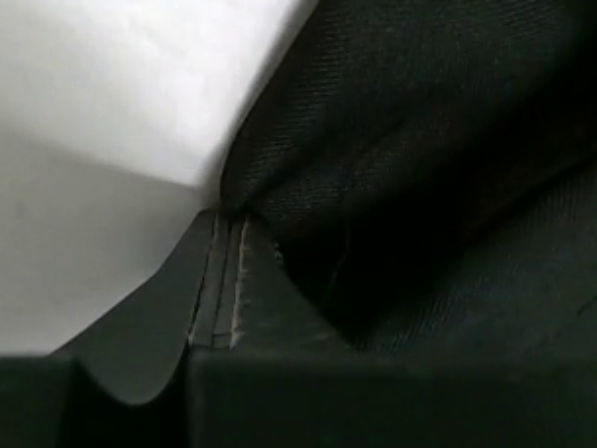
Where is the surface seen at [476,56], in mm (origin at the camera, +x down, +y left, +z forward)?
(-33, -34, 149)

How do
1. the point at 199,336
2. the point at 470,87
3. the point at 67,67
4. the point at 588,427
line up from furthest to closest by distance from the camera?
the point at 470,87, the point at 67,67, the point at 199,336, the point at 588,427

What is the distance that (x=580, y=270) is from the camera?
0.209 metres

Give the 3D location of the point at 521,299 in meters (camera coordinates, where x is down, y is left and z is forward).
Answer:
(0.019, -0.056, 0.201)

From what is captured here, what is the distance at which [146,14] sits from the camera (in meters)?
0.113

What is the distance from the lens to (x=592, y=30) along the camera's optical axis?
16.2 centimetres

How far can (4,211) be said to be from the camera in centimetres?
12.4

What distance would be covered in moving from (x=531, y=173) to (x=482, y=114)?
0.088ft

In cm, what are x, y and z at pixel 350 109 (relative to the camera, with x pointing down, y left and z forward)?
(-2.1, -1.0, 14.2)

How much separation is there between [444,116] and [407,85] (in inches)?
0.60

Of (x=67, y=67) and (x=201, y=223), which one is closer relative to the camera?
(x=67, y=67)

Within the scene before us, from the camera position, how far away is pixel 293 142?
5.54 inches

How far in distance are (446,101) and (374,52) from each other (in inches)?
0.97

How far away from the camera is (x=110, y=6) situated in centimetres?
10.9

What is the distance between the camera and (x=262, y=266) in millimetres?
113

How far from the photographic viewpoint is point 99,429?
0.045 metres

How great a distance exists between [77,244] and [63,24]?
44 millimetres

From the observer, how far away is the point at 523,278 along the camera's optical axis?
19.7 centimetres

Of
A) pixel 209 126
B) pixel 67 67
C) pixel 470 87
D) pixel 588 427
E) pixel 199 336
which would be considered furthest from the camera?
pixel 470 87

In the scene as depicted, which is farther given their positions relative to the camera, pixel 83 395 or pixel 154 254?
pixel 154 254

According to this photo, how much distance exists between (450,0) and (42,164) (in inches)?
3.02

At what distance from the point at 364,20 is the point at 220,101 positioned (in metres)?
0.028

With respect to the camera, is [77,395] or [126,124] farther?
[126,124]
